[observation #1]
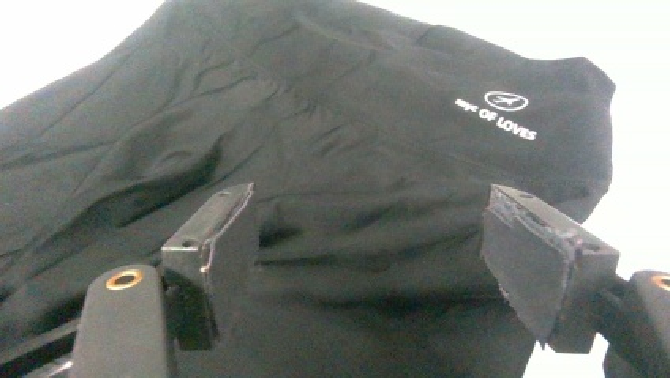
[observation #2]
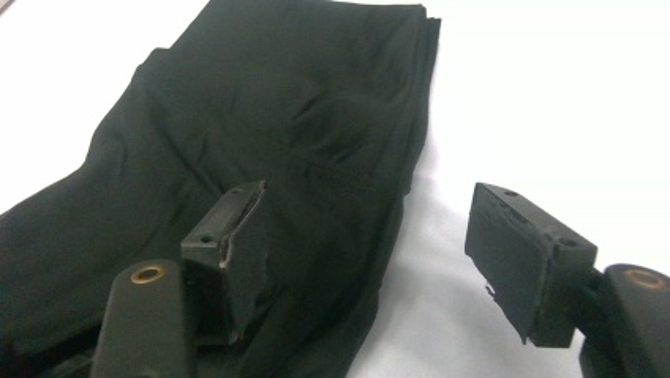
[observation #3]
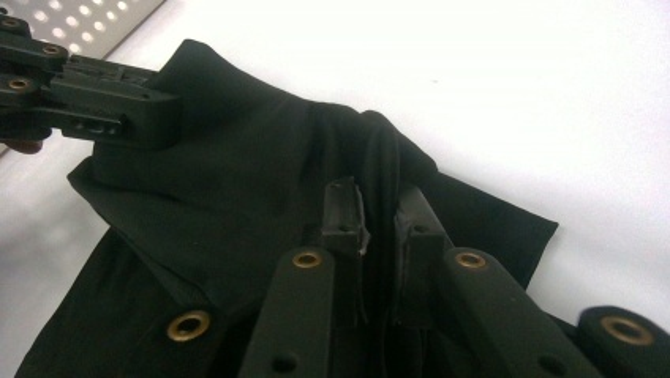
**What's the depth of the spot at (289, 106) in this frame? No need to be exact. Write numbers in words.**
six inches

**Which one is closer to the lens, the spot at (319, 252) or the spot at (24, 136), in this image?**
the spot at (319, 252)

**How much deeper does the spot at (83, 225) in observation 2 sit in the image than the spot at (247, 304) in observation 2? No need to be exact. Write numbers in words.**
four inches

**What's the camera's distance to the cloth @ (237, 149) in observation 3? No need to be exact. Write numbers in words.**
six inches

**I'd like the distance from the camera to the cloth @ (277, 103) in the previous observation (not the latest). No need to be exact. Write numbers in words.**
eight inches

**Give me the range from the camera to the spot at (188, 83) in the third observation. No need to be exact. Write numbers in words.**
five inches

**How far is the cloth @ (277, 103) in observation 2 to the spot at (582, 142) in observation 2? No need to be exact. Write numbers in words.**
six inches

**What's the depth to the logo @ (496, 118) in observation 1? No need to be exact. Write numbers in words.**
eight inches

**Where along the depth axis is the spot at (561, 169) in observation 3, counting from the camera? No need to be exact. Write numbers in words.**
six inches

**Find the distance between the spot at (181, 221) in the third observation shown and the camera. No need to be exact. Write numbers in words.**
six inches

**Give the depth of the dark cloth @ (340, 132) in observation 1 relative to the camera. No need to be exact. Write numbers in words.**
eight inches

